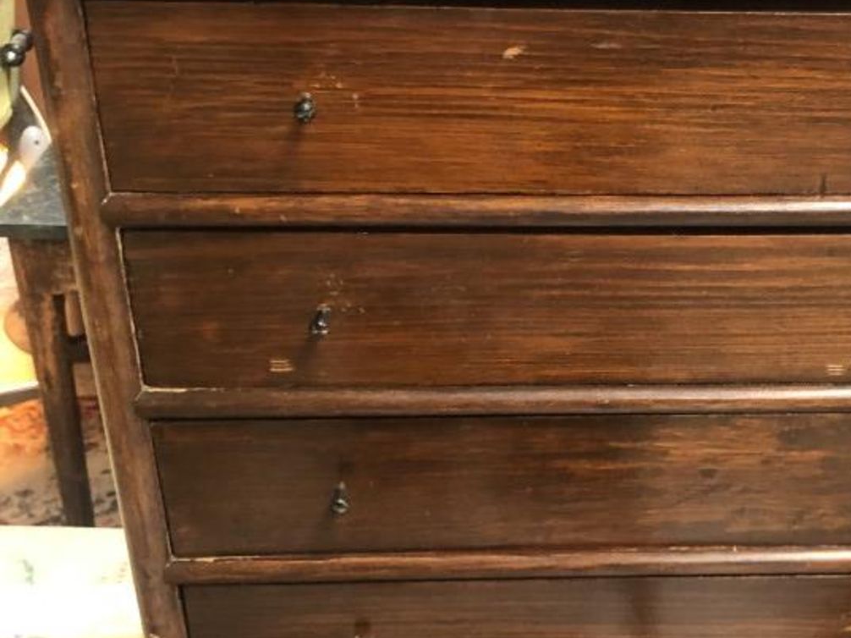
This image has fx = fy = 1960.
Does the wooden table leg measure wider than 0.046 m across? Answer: no
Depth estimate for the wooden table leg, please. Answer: 1.95 m
